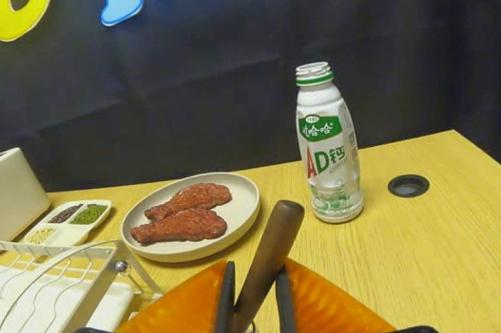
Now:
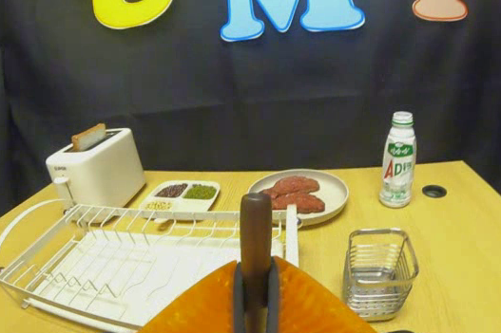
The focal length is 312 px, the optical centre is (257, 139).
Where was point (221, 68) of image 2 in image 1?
[109, 59]
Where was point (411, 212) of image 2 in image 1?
[365, 226]
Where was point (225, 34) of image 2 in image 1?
[106, 18]
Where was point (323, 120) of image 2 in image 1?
[237, 101]
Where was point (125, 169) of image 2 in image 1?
[14, 193]
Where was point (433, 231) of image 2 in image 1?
[399, 266]
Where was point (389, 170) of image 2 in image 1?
[310, 164]
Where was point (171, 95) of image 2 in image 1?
[65, 101]
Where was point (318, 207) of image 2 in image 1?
[213, 230]
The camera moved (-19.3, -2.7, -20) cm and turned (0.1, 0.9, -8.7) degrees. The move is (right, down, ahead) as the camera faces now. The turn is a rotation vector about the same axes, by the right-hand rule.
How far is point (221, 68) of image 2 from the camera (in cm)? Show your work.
Same point in image 1: (109, 59)
Lens distortion: too large to triangulate
Depth ≈ 75.4 cm
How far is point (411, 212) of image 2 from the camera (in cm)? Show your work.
Same point in image 1: (365, 226)
Lens distortion: too large to triangulate
Depth ≈ 52.1 cm
